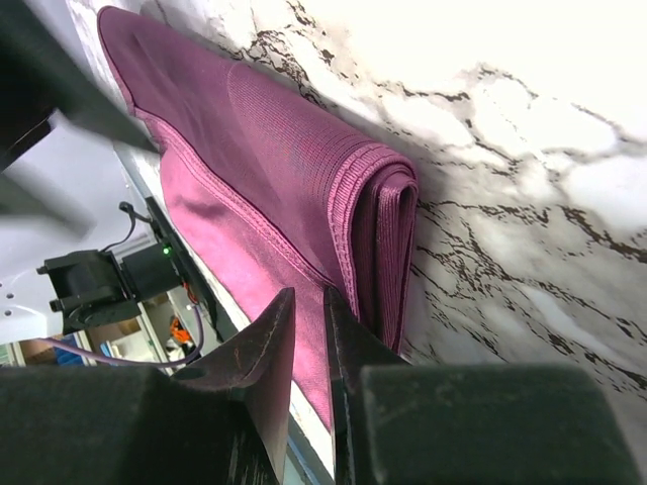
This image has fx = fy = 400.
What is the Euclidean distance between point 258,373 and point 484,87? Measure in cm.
6.7

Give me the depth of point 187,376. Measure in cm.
7.1

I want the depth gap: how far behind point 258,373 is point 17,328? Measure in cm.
31.7

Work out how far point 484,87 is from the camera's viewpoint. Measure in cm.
6.9

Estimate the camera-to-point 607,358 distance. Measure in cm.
7.1

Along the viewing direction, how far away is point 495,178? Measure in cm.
7.5

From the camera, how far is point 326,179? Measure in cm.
10.9

